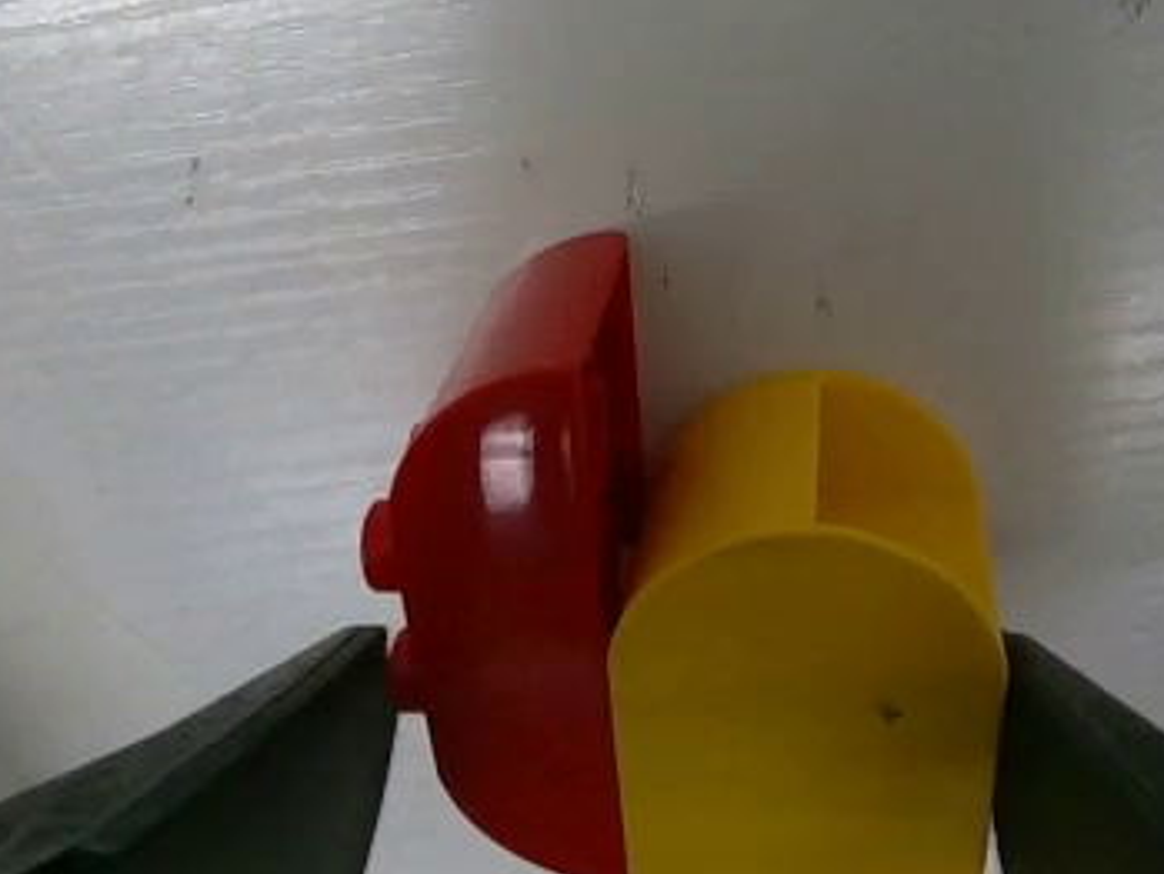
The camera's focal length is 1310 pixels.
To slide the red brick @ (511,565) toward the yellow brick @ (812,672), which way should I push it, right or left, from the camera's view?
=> right
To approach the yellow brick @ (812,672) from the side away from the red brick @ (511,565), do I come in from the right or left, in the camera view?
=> right
